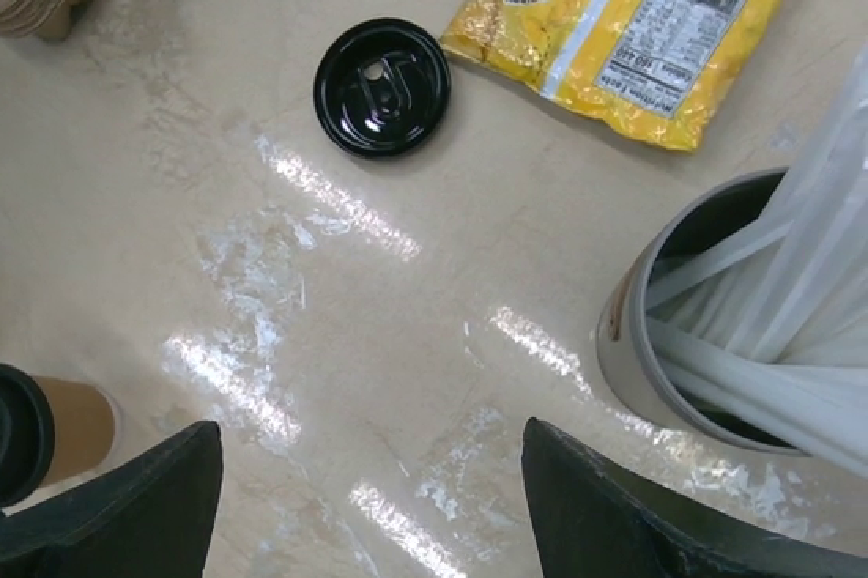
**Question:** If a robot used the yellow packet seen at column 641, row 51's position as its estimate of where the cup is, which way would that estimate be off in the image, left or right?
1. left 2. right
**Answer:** 2

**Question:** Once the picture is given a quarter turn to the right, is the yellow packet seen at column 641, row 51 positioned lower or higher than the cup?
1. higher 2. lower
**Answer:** 2

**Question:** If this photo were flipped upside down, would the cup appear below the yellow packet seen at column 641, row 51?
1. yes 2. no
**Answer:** 2

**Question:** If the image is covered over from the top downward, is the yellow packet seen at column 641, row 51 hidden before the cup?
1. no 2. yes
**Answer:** 2

